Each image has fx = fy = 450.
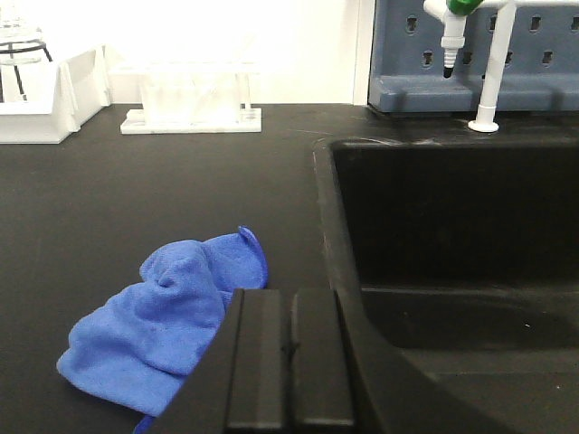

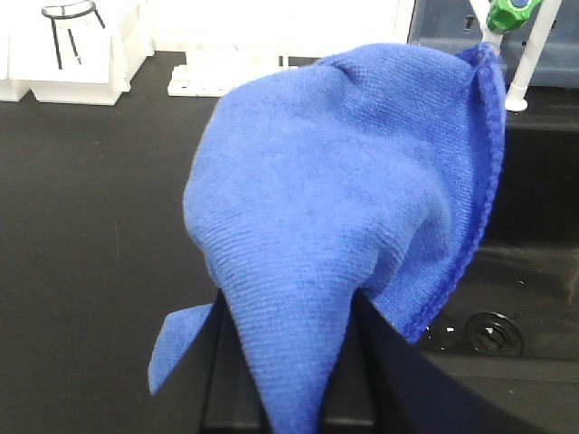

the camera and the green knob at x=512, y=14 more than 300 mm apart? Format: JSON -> {"answer": true}
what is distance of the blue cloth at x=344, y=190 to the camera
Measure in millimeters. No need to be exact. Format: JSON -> {"answer_mm": 111}
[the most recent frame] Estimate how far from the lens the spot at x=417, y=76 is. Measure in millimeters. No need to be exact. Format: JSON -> {"answer_mm": 126}
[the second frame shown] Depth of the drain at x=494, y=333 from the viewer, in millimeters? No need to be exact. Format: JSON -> {"answer_mm": 732}
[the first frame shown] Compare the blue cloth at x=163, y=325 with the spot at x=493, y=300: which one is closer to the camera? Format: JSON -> {"answer": "blue cloth at x=163, y=325"}
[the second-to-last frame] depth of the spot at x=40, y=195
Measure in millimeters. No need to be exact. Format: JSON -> {"answer_mm": 516}
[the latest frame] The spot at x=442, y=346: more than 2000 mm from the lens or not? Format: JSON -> {"answer": false}
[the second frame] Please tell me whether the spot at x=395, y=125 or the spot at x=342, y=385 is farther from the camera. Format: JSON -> {"answer": "spot at x=395, y=125"}
